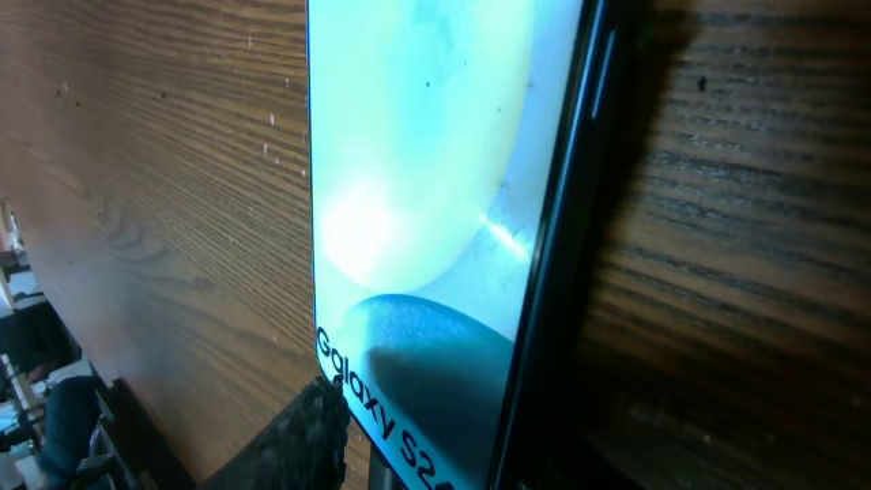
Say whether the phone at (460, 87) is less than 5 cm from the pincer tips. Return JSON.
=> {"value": false}
